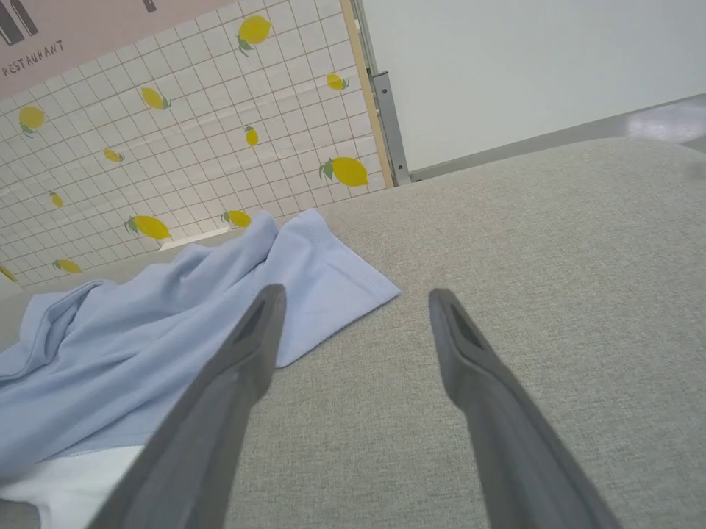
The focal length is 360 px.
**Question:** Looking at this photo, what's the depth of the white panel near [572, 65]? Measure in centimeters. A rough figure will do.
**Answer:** Maybe 96 centimeters.

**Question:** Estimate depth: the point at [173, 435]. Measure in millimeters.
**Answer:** It's roughly 62 millimeters from the lens.

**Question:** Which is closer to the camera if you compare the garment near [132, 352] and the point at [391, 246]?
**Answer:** The garment near [132, 352] is nearer the lens.

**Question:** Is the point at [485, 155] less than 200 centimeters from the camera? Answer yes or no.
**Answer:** Yes.

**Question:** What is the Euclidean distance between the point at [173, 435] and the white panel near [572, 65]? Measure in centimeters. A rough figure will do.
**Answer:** About 123 centimeters.

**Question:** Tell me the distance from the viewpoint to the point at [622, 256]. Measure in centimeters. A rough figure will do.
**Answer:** 26 centimeters from the camera.

